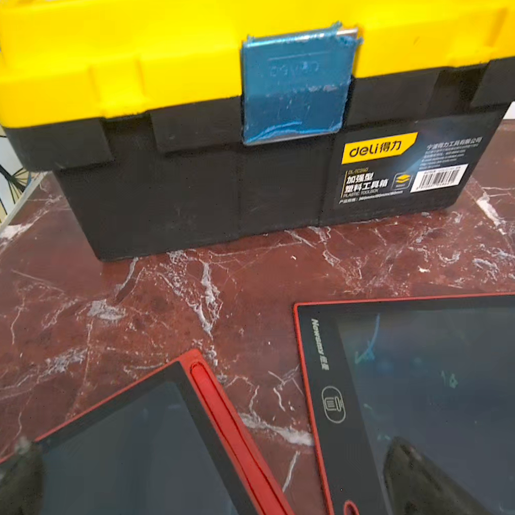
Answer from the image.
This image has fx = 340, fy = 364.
The lateral move that lines the hand up with the tilted tablet at (127, 484) is 0.048 m to the left.
In the end effector's own frame, reaching the red stylus at (245, 455) takes a move of 0.018 m to the right, 0.091 m down and 0.063 m forward.
The TCP, moving up or down in the tool frame to center on the tilted tablet at (127, 484), needs to go 0.102 m down.
Along the tool axis, the tilted tablet at (127, 484) sits beyond the tool tip by 0.055 m.
